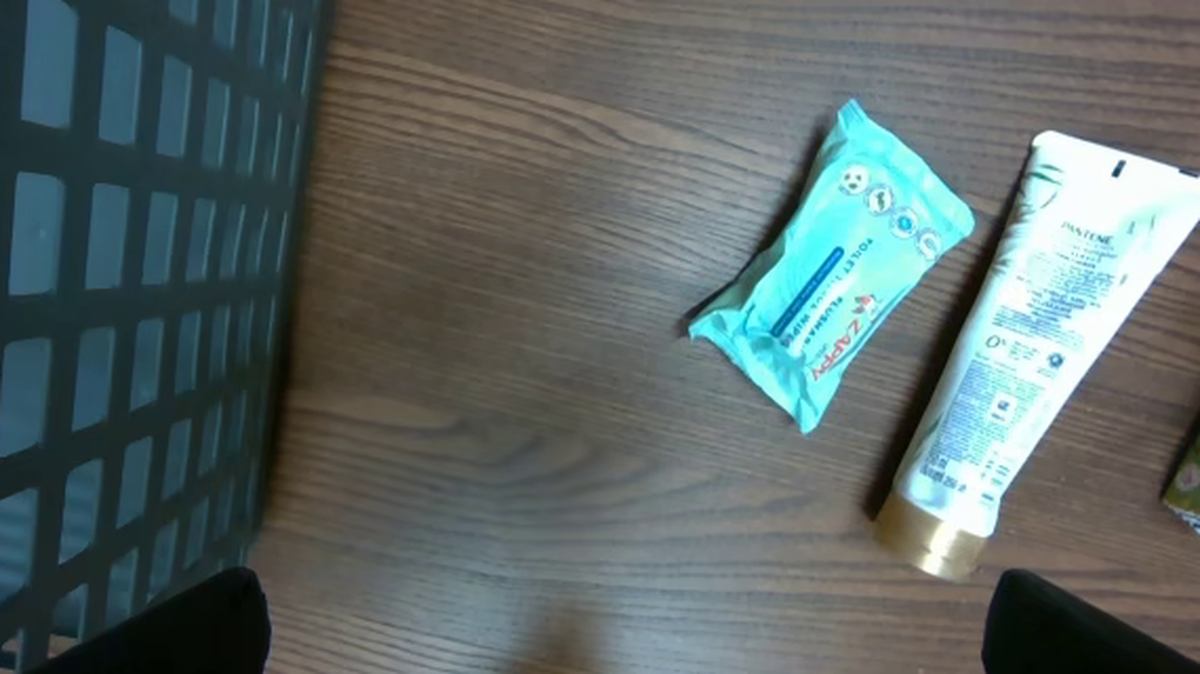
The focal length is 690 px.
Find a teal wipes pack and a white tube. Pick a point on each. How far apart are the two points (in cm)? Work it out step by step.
Teal wipes pack: pixel (881, 217), depth ≈ 30.4 cm
White tube: pixel (1110, 207), depth ≈ 30.8 cm
Offset across the image ≈ 10.7 cm
Depth offset = 30.8 − 30.4 = 0.4 cm
Distance = √(offset across the image² + depth offset²) = √(10.7² + 0.4²) = 10.7 cm
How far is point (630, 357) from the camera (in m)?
0.344
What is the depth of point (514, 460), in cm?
35.3
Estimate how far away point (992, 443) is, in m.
0.305
